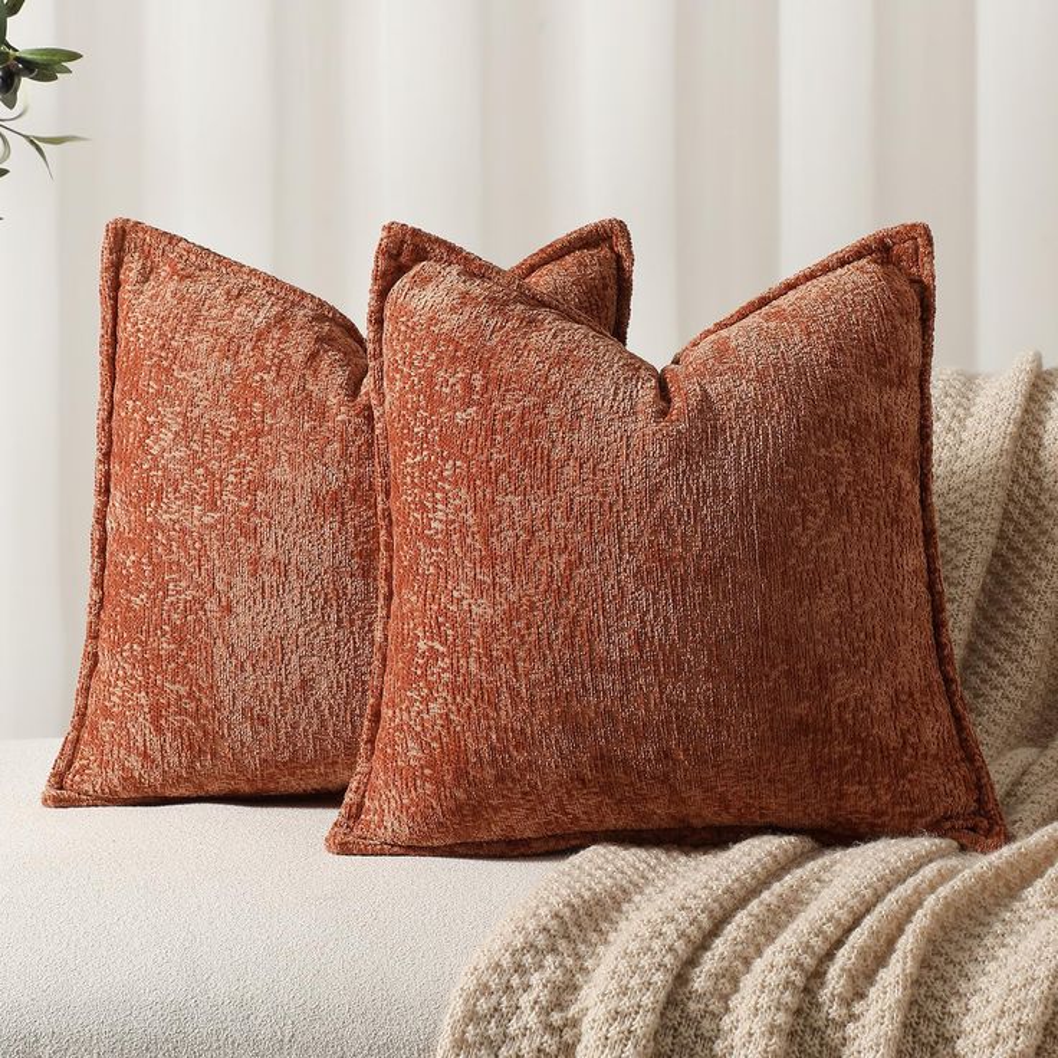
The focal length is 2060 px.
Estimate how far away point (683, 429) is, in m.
1.20
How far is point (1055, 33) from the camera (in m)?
1.88
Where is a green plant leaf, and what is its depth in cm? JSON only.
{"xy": [46, 56], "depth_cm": 152.7}
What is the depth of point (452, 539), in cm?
122.6
